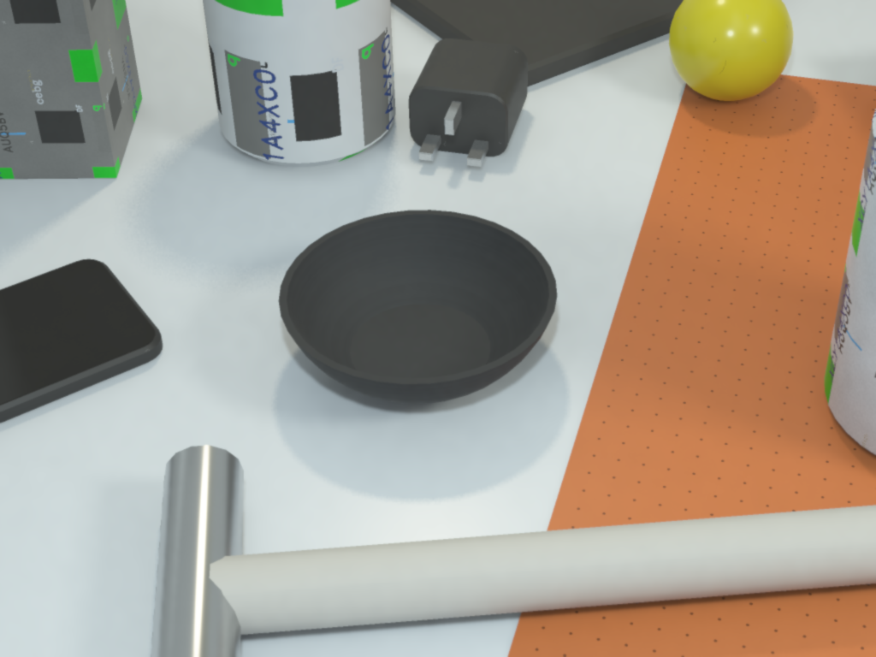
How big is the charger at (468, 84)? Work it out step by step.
True size ≈ 5.4 cm
Edge pixels: (461, 153), (474, 41)
Size in pixels = √((474 − 461)² + (153 − 41)²) = 113 px
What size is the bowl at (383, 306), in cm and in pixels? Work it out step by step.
True size ≈ 10.1 cm
Edge pixels: (280, 306), (554, 306)
Size in pixels = 554 − 280 = 274 px
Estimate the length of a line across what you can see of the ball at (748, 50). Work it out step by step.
True size ≈ 5.5 cm
Edge pixels: (670, 50), (791, 50)
Size in pixels = 791 − 670 = 121 px
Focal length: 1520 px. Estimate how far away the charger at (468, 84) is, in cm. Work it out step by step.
Depth = focal length × true size ÷ size in pixels = 1520 × 5.4 ÷ 113 = 72.6 cm
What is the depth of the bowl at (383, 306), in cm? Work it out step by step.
Depth = focal length × true size ÷ size in pixels = 1520 × 10.1 ÷ 274 = 56.0 cm
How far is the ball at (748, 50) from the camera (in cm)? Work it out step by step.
Depth = focal length × true size ÷ size in pixels = 1520 × 5.5 ÷ 121 = 69.1 cm
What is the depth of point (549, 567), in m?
0.47
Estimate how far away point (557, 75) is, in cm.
74.2
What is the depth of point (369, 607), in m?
0.47
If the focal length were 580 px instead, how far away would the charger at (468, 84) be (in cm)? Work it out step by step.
Depth = focal length × true size ÷ size in pixels = 580 × 5.4 ÷ 113 = 27.7 cm
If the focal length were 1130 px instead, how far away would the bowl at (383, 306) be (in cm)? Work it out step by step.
Depth = focal length × true size ÷ size in pixels = 1130 × 10.1 ÷ 274 = 41.7 cm
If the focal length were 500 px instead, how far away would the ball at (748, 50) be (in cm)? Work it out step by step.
Depth = focal length × true size ÷ size in pixels = 500 × 5.5 ÷ 121 = 22.7 cm
